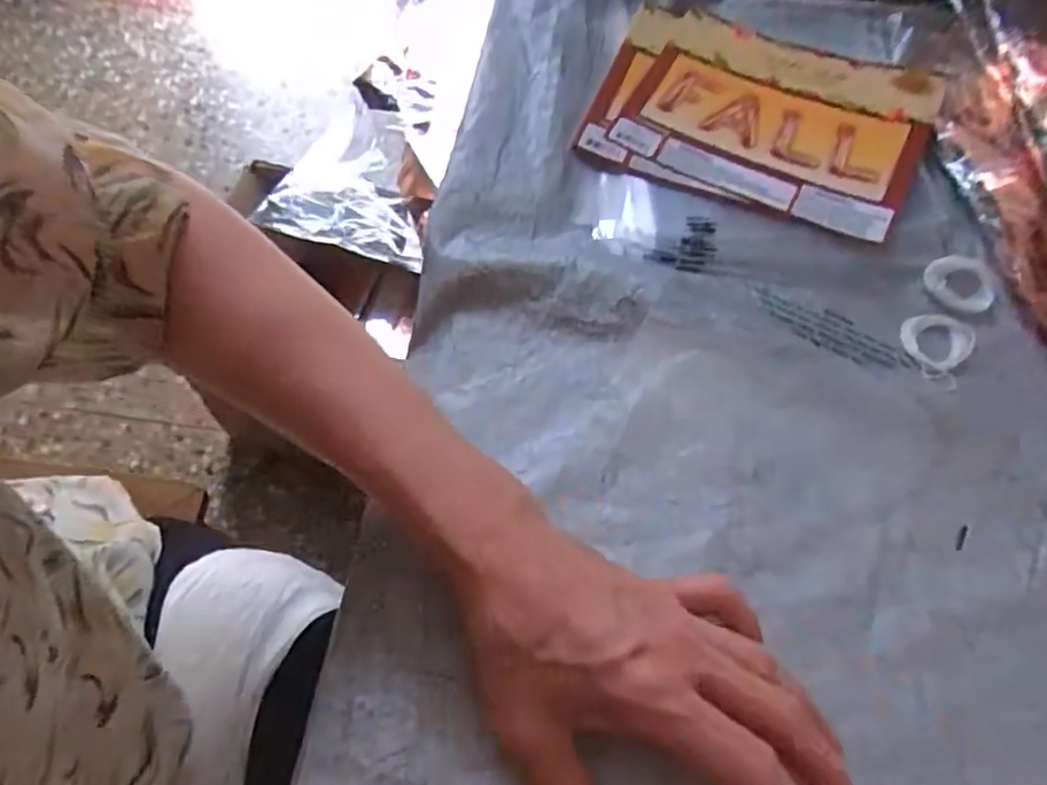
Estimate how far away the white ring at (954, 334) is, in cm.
40.0
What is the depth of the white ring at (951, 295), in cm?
42.0
